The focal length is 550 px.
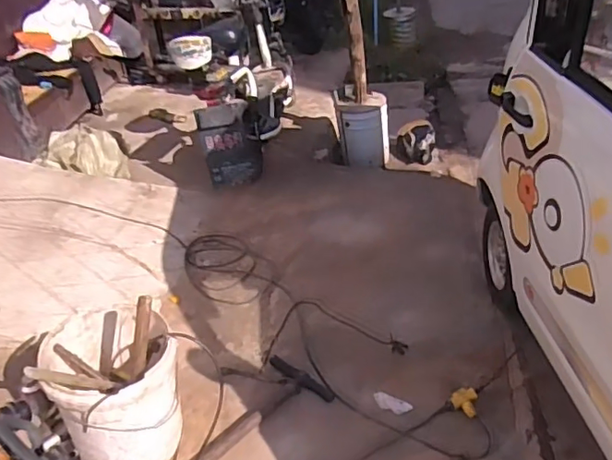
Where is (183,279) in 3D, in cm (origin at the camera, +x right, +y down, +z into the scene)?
(-46.4, 19.1, 216.8)

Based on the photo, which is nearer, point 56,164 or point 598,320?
point 598,320

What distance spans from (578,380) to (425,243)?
1.092 metres

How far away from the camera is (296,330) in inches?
75.46

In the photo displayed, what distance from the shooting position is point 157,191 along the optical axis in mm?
2625

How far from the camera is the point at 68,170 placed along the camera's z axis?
2624 mm

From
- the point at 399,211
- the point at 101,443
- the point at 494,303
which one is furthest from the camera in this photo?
the point at 399,211

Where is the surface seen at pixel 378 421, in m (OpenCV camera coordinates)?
(0.215, 0.571, 1.614)

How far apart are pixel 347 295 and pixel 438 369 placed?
17.94 inches

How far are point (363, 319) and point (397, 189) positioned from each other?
97.3cm

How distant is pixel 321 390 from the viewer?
1693mm

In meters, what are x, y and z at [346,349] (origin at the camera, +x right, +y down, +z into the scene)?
(0.138, 0.403, 1.847)

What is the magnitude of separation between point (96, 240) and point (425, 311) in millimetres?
1311

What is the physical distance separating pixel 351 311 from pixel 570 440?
0.837 meters

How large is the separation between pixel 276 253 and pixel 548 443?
1225 millimetres

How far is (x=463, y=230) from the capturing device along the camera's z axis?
97.20 inches

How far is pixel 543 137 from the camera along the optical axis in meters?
1.305

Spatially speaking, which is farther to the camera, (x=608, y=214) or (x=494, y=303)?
(x=494, y=303)

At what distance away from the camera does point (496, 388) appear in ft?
5.799

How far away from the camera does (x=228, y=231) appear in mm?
2420

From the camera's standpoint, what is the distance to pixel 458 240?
2.403 m

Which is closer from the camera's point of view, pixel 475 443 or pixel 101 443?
pixel 101 443

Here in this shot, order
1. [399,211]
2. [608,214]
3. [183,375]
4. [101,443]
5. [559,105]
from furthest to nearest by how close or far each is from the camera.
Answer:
[399,211] → [183,375] → [101,443] → [559,105] → [608,214]
